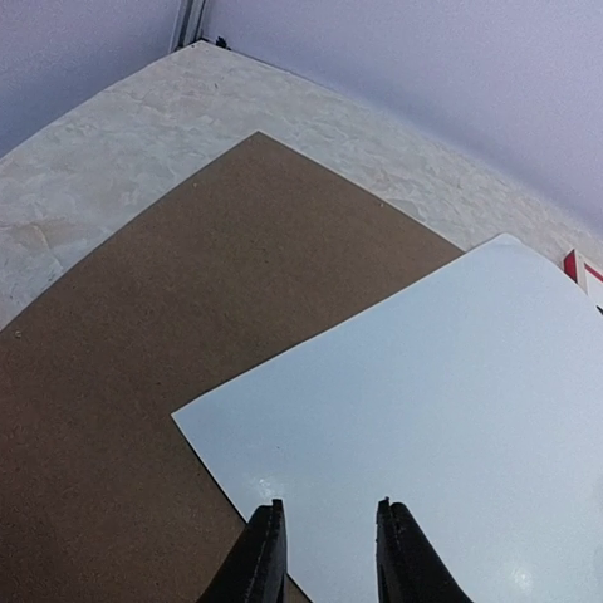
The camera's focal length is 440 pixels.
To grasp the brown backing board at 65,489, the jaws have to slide left.
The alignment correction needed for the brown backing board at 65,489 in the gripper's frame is 12 centimeters left and 7 centimeters down.
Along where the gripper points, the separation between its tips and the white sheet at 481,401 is 17 centimeters.
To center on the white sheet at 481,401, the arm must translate right.
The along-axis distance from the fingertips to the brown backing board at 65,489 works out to 5 centimeters.
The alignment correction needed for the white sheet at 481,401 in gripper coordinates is 11 centimeters right and 11 centimeters down.
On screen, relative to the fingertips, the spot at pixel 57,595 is lower.
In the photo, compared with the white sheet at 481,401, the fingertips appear lower.
